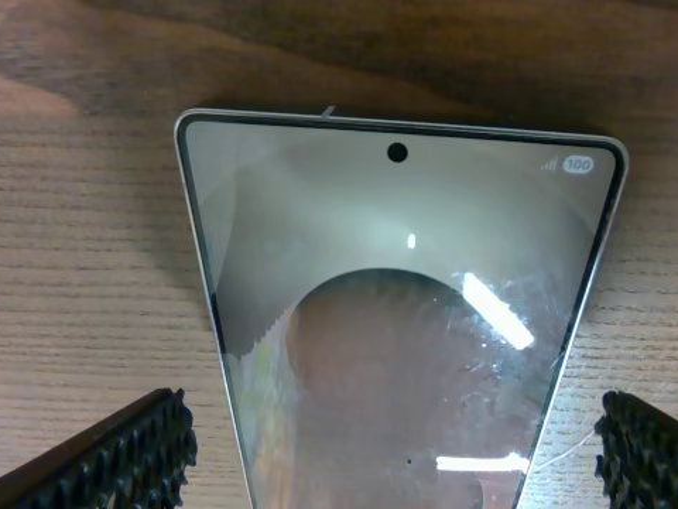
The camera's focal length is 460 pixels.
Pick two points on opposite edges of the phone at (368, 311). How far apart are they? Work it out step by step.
Physical size ≈ 8.2 cm
Endpoints: (209, 308), (578, 317)
Size in the image = √((578 - 209)² + (317 - 308)²) = 369 px
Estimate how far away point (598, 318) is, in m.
0.105
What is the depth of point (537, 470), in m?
0.133
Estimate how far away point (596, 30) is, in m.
0.075
